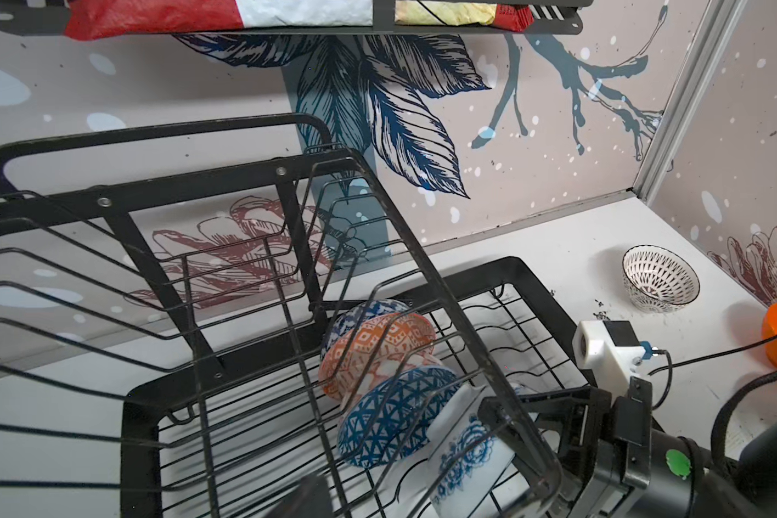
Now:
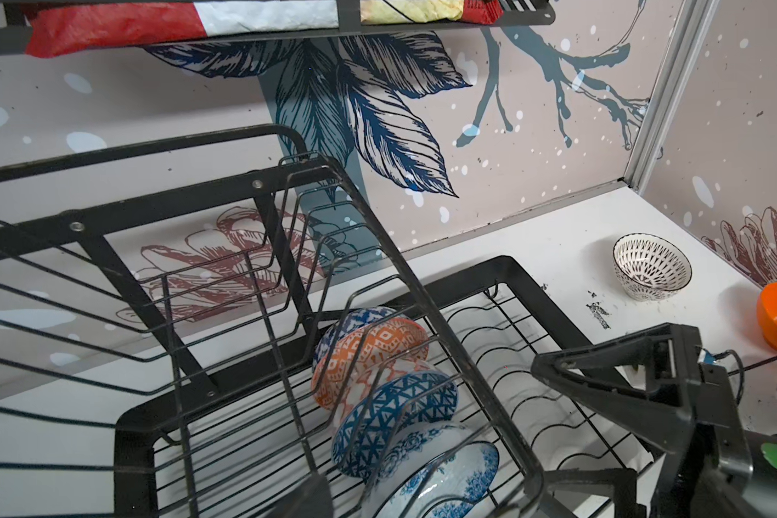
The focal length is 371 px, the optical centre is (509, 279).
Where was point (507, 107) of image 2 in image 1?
[523, 111]
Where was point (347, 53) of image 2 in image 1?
[370, 49]
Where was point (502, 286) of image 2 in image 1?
[508, 287]
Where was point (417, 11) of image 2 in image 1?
[450, 14]
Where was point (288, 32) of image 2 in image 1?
[322, 27]
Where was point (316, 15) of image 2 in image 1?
[351, 12]
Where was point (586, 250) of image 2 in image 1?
[595, 258]
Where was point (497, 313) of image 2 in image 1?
[502, 313]
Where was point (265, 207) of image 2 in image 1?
[287, 194]
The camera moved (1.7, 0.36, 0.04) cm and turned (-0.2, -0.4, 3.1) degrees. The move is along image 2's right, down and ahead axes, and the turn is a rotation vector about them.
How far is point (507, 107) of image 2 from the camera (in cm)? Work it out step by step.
In image 1: (523, 111)
Lens distortion: small, but non-square pixels can throw off triangulation
Depth ~ 56.9 cm
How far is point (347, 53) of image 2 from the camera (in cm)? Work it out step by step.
In image 1: (370, 49)
Lens distortion: small, but non-square pixels can throw off triangulation
Depth ~ 41.3 cm
